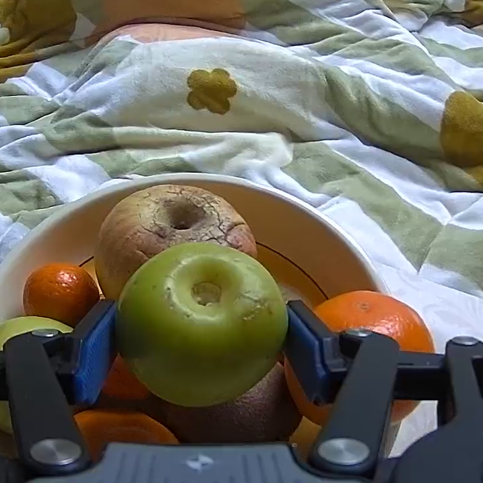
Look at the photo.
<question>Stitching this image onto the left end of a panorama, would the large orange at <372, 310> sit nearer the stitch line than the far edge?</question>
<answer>Yes.</answer>
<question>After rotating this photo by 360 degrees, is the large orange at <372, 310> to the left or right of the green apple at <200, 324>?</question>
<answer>Right.</answer>
